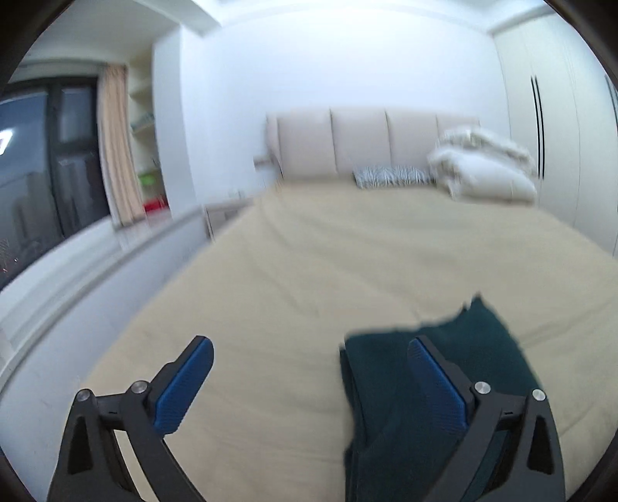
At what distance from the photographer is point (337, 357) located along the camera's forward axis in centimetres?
28.2

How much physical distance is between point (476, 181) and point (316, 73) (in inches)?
61.39

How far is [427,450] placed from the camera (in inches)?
5.73

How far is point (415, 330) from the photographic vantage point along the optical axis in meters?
0.29

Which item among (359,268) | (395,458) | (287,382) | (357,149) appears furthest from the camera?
(357,149)

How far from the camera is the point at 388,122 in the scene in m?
1.55

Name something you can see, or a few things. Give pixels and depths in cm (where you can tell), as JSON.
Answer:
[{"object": "beige bed", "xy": [309, 270], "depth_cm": 49.5}, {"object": "zebra-striped cushion", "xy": [394, 175], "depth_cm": 146.3}, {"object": "curtain", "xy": [115, 151]}, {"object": "folded dark green knit garment", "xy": [478, 359], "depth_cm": 22.0}, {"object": "padded headboard", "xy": [363, 142], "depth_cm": 163.3}]

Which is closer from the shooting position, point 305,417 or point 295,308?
point 305,417

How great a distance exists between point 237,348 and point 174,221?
56.61 inches

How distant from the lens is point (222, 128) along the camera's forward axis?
5.778 ft

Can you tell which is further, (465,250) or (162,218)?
(162,218)

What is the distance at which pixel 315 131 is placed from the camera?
5.345 ft

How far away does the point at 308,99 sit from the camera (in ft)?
5.39

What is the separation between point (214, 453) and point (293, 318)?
0.23 metres

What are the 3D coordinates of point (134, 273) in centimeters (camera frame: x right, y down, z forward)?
(-95.9, 4.2, 104.2)

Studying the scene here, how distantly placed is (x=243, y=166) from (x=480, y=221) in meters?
1.86

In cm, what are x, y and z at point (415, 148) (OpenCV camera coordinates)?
(85.4, -94.0, 159.2)

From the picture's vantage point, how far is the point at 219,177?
1.94 metres
